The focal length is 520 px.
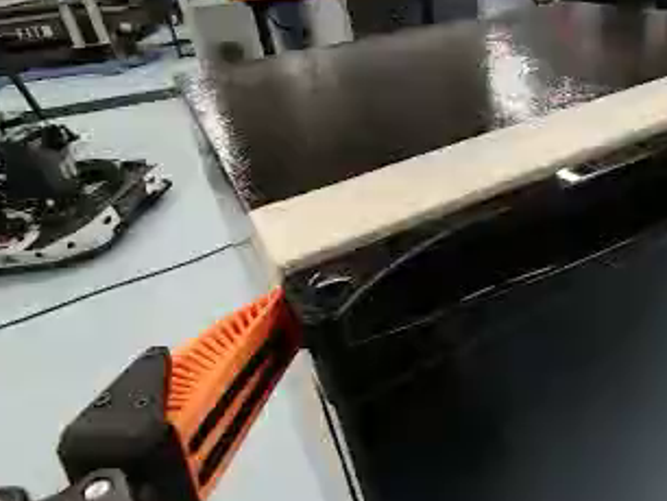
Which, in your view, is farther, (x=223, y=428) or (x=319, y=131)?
(x=319, y=131)

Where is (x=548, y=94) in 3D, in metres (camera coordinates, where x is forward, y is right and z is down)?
(0.277, 0.121, -0.090)

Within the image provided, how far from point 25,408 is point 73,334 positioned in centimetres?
26.3

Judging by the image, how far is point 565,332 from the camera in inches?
7.69

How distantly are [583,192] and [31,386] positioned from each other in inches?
62.91

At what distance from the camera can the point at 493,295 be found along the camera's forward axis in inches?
6.89

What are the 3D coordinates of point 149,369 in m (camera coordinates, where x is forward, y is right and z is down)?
(0.151, -0.042, 0.028)

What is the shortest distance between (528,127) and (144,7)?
555.9 cm

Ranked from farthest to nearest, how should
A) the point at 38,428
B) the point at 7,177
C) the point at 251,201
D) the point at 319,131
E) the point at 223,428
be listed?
1. the point at 7,177
2. the point at 38,428
3. the point at 319,131
4. the point at 251,201
5. the point at 223,428

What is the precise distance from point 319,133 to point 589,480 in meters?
0.22

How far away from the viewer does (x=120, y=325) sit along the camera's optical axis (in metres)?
1.69

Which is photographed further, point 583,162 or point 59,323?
point 59,323

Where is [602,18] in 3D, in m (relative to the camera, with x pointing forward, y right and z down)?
(0.447, 0.258, -0.230)

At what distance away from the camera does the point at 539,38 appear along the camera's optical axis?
408 millimetres

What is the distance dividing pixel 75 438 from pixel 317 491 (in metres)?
1.00

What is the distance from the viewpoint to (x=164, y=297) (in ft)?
5.79

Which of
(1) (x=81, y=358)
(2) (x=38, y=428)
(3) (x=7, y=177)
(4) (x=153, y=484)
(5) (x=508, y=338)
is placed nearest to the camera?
(4) (x=153, y=484)

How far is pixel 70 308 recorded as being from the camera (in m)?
1.83

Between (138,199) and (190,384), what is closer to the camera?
(190,384)

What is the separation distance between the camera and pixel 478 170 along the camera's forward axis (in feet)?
0.69

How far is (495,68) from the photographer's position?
34.4cm

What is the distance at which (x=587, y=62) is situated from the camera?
1.060 ft

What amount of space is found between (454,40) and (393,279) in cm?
35.1
